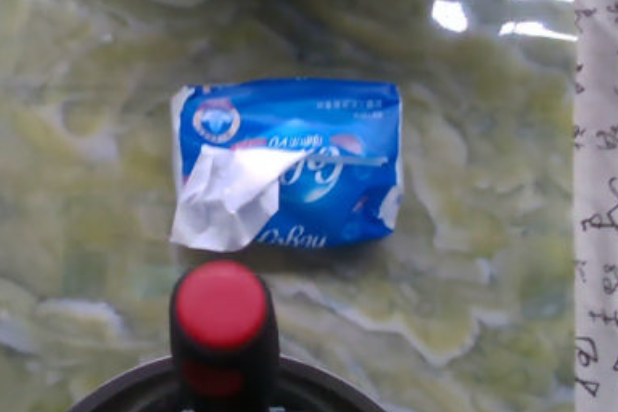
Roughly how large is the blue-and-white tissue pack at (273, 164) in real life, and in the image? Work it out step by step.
Real size: about 14.1 cm
Edges: (175, 168), (400, 159)
Apparent size = sqrt((400 - 175)^2 + (168 - 159)^2) = 225 px
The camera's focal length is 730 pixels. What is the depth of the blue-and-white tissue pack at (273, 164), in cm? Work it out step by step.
Depth = focal length * real size / apparent size = 730 * 14.1 / 225 = 45.7 cm
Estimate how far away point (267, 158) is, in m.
0.447
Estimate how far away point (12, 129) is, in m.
0.494
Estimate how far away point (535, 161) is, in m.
0.499
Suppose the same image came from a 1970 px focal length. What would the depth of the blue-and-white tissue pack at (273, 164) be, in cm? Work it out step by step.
Depth = focal length * real size / apparent size = 1970 * 14.1 / 225 = 123.5 cm
